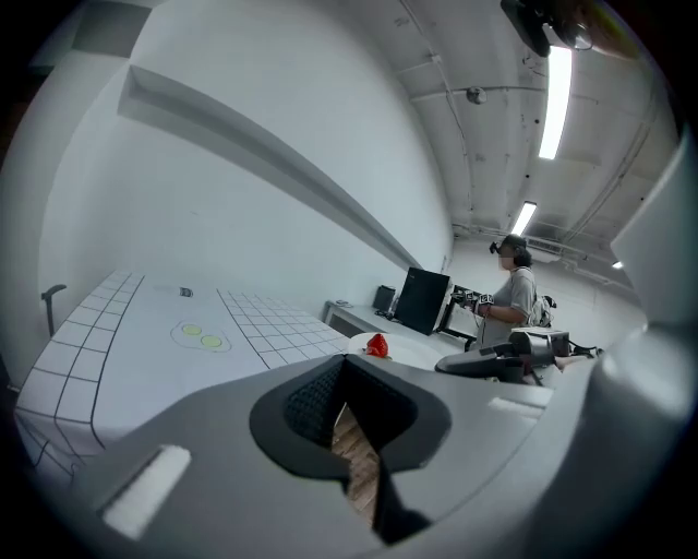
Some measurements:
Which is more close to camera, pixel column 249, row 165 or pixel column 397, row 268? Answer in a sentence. In the depth comparison of pixel column 249, row 165 and pixel column 397, row 268, the closer one is pixel column 249, row 165.
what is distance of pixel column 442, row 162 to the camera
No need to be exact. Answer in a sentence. The camera sees pixel column 442, row 162 at a depth of 1933mm.
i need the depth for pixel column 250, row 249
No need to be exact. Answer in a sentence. Pixel column 250, row 249 appears at a camera distance of 716mm.
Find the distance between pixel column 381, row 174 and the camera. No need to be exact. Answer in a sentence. In camera coordinates, pixel column 381, row 174 has a depth of 1097mm.
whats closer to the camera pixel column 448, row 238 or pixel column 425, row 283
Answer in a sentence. Weighing pixel column 448, row 238 against pixel column 425, row 283 for camera distance, the nearer is pixel column 425, row 283.
